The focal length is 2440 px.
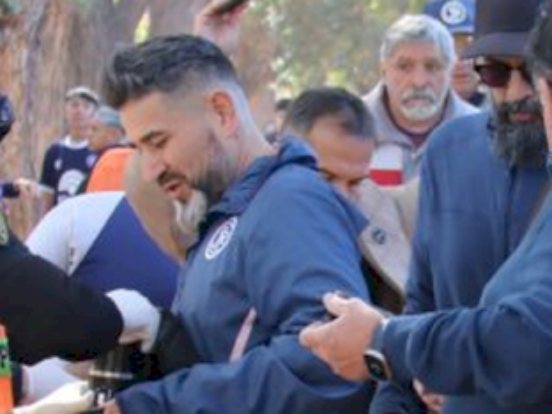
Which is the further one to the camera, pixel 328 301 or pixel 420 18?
pixel 420 18

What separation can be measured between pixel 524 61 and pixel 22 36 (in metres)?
16.2

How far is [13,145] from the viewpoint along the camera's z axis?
21.3 metres

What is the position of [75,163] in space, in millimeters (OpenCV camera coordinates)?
(-1474, -317, 18073)

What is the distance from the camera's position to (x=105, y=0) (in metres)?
29.2

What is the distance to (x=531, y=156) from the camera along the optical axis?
494 cm

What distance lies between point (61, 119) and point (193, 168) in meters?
22.5

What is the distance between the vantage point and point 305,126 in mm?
6589

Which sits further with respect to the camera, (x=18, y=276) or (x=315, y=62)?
(x=315, y=62)

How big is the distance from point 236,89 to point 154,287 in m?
1.14

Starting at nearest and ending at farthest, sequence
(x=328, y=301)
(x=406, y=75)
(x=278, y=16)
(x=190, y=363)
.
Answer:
(x=328, y=301) → (x=190, y=363) → (x=406, y=75) → (x=278, y=16)

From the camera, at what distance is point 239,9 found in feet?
22.6

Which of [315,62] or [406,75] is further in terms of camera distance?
[315,62]

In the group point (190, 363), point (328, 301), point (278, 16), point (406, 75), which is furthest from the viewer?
point (278, 16)

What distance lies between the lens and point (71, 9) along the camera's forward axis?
26.6 m

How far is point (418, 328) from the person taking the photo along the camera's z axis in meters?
3.91

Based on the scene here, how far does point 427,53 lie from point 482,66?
94.8 inches

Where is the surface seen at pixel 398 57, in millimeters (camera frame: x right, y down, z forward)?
(376, -458, 7466)

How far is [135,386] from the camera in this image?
4.79m

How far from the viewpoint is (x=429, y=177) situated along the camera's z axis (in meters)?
5.20

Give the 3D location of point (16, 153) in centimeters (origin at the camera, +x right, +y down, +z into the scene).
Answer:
(-228, -47, 2169)

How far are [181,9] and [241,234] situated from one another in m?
28.0

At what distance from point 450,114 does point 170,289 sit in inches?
71.5
